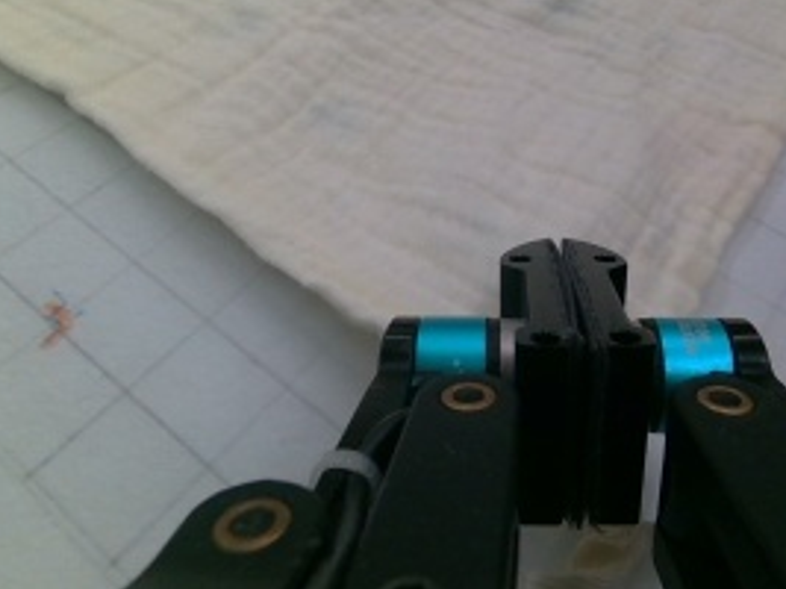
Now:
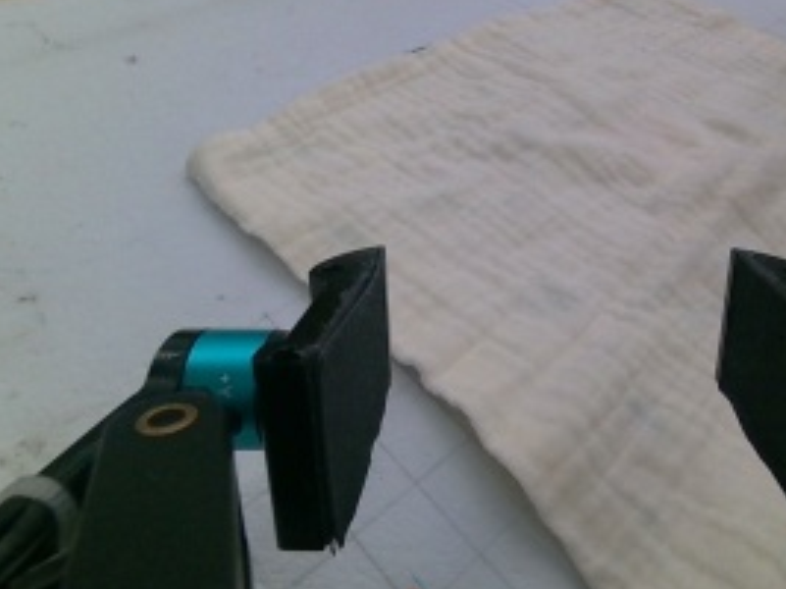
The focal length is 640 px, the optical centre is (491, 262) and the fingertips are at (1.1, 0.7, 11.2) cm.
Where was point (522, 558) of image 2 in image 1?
[182, 259]
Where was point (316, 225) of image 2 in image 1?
out of view
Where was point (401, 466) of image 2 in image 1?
[52, 195]
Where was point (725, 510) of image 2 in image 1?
[407, 183]
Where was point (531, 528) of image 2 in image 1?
[194, 228]
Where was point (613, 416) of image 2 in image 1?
[292, 122]
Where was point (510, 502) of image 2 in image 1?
[174, 209]
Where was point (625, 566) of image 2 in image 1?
[296, 228]
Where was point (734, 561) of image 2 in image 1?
[410, 221]
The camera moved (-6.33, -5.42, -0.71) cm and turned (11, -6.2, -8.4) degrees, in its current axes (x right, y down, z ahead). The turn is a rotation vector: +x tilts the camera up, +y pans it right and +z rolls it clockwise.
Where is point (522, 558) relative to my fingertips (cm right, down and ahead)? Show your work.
In image 1: (182, 259)
Lens distortion: small
With the camera's turn undone = (182, 259) rotated by (-11, 6.2, 8.4) degrees = (255, 341)
Shift in x = 255 - 522 = -267 px
Pixels from centre = 255 - 491 = -236 px
Depth = (focal length × move right - pixels from centre × move ahead) / shift = (640 × (-6.33) - (-236) × (-0.71)) / (-267) = (-4051.2 - 167.56) / (-267) = -4218.76 / (-267) = 15.8 cm
Right of the camera = (x - centre x) × depth / focal length = (522 - 491) × 15.8 / 640 = 0.8 cm
Down from the camera = (y - centre y) × depth / focal length = (558 - 262) × 15.8 / 640 = 7.3 cm
Offset = (right, down, depth) - fingertips = (0.8, 7.3, 15.8) - (1.1, 0.7, 11.2) = (-0.3, 6.6, 4.6) cm
Between the fingers? no
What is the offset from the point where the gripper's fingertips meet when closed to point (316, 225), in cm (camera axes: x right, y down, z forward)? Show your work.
In image 1: out of view, so can't triangulate
Depth by eye ≈ 22.4 cm
Right of the camera = (x - centre x) × depth / focal length = (316 - 491) × 22.4 / 640 = -6.1 cm
Down from the camera = (y - centre y) × depth / focal length = (225 - 262) × 22.4 / 640 = -1.3 cm
Offset = (right, down, depth) - fingertips = (-6.1, -1.3, 22.4) - (1.1, 0.7, 11.2) = (-7.2, -2.0, 11.2) cm
Between the fingers? no
